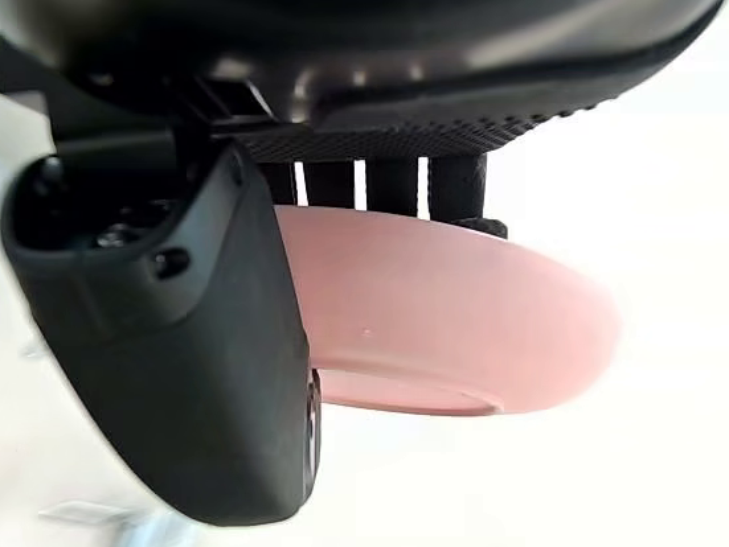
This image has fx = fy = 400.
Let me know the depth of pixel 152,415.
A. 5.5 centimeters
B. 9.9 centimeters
A
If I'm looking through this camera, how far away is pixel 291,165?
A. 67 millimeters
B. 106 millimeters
B
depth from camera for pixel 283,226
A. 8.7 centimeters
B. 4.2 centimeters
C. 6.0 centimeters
A
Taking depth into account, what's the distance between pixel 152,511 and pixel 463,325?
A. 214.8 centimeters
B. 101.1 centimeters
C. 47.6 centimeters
C
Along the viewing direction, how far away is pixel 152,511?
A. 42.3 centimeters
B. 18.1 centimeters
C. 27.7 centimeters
A
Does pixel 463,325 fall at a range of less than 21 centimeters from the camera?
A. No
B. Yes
B
